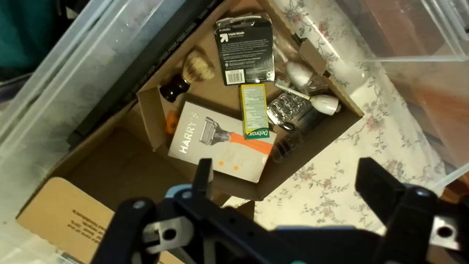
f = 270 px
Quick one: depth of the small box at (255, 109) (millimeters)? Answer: 501 mm
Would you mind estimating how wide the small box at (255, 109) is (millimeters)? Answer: 46 mm
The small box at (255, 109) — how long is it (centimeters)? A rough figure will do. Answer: 10 cm
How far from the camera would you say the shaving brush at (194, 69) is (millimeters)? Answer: 476 mm
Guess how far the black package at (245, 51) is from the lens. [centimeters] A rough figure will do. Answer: 48 cm
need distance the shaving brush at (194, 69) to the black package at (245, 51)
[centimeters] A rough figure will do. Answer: 10 cm
